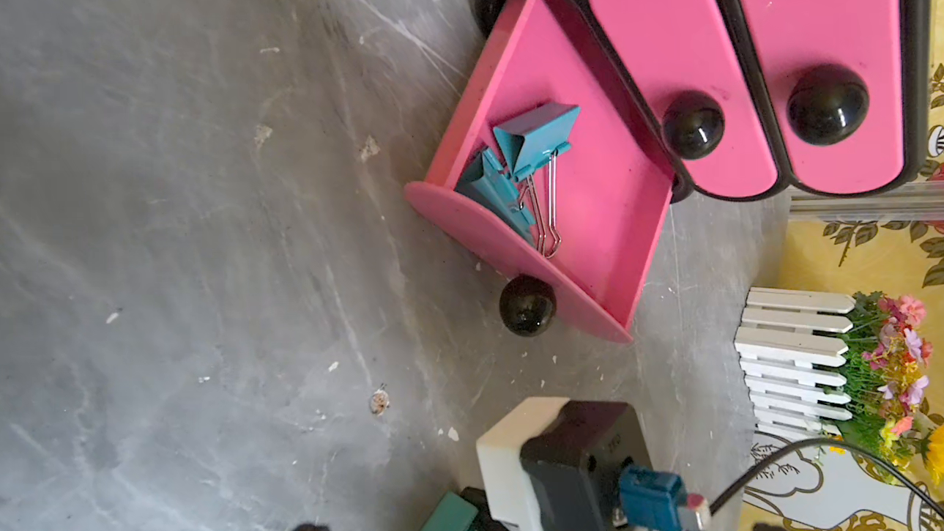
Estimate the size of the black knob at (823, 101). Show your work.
Physical span ~ 3.0 cm
Endpoints: (801, 79), (853, 131)
Span in pixels = sqrt((853 - 801)**2 + (131 - 79)**2) = 74 px
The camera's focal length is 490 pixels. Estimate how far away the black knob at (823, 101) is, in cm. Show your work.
Depth = focal length * physical span / span in pixels = 490 * 3.0 / 74 = 19.9 cm
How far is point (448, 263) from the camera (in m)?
0.248
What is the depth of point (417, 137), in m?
0.230
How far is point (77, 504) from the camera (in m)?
0.142
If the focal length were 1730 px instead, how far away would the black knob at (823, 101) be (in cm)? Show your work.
Depth = focal length * physical span / span in pixels = 1730 * 3.0 / 74 = 70.1 cm
